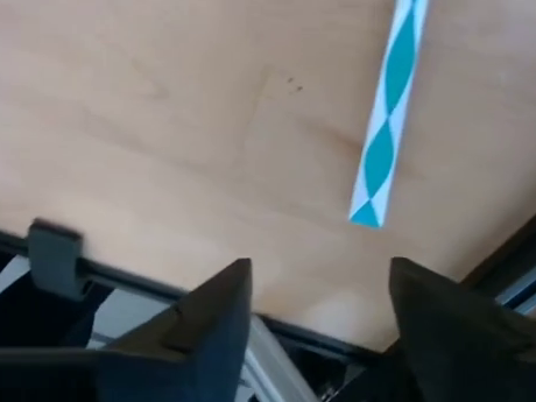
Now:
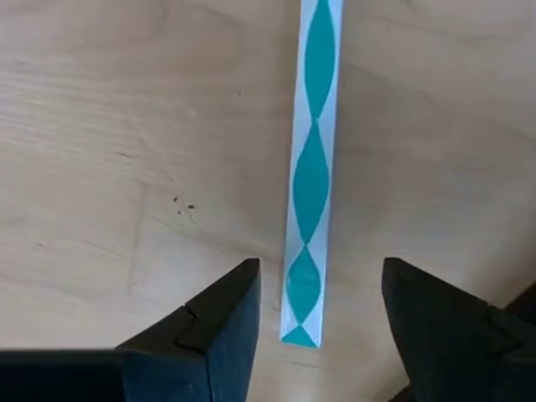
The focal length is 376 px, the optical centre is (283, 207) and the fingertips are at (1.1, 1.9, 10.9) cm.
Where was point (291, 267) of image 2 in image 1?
[372, 142]
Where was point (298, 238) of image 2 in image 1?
[384, 111]
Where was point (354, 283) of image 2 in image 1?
[418, 176]
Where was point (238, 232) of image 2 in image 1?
[330, 118]
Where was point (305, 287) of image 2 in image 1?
[380, 160]
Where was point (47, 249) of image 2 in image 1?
[178, 122]
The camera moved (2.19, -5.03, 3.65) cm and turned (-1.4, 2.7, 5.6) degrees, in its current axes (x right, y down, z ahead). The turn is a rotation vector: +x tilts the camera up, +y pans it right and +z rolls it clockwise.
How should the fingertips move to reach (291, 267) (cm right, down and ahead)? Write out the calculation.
Same point in image 1: (372, 142)
Lens distortion: small
With the camera's turn undone = (372, 142) rotated by (1.4, -2.7, -5.6) degrees = (347, 126)
Shift in y = 126 − 267 = -141 px
Pixels from centre = 126 − 207 = -81 px
Depth = (focal length × move down − pixels from centre × move ahead) ÷ shift = (376 × (-5.03) − (-81) × 3.65) ÷ (-141) = (-1891.28 − (-295.65)) ÷ (-141) = -1595.63 ÷ (-141) = 11.3 cm
Right of the camera = (x − centre x) × depth ÷ focal length = (291 − 283) × 11.3 ÷ 376 = 0.2 cm
Down from the camera = (y − centre y) × depth ÷ focal length = (267 − 207) × 11.3 ÷ 376 = 1.8 cm
From the fingertips = (right, down, depth) − fingertips = (0.2, 1.8, 11.3) − (1.1, 1.9, 10.9) = (-0.9, -0.1, 0.4) cm
Would closing now pinch that exact spot? yes
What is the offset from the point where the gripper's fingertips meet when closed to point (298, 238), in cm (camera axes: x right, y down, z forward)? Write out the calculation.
Same point in image 1: (384, 111)
Lens distortion: small
With the camera's turn undone = (384, 111) rotated by (1.4, -2.7, -5.6) degrees = (356, 94)
Shift in y = 94 − 238 = -144 px
Pixels from centre = 94 − 207 = -113 px
Depth = (focal length × move down − pixels from centre × move ahead) ÷ shift = (376 × (-5.03) − (-113) × 3.65) ÷ (-144) = (-1891.28 − (-412.45)) ÷ (-144) = -1478.83 ÷ (-144) = 10.3 cm
Right of the camera = (x − centre x) × depth ÷ focal length = (298 − 283) × 10.3 ÷ 376 = 0.4 cm
Down from the camera = (y − centre y) × depth ÷ focal length = (238 − 207) × 10.3 ÷ 376 = 0.8 cm
From the fingertips = (right, down, depth) − fingertips = (0.4, 0.8, 10.3) − (1.1, 1.9, 10.9) = (-0.7, -1.1, -0.6) cm
Would closing now pinch that exact spot? maybe
